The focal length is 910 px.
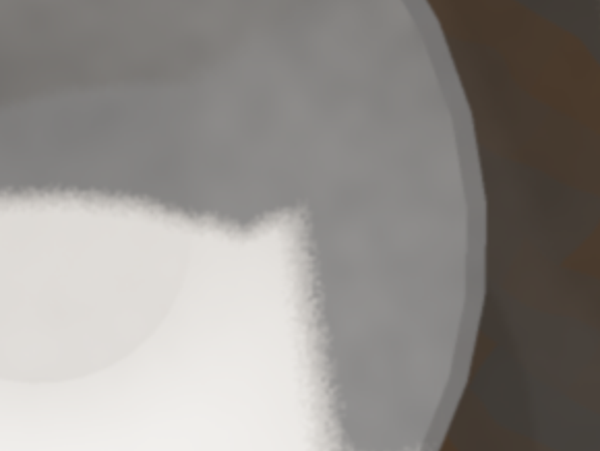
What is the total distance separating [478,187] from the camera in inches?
5.73

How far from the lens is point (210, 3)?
16.9 centimetres

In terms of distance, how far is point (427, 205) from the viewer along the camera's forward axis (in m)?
0.16

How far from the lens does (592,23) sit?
190 mm

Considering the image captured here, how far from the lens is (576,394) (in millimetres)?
204

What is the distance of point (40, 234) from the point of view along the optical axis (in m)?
0.18
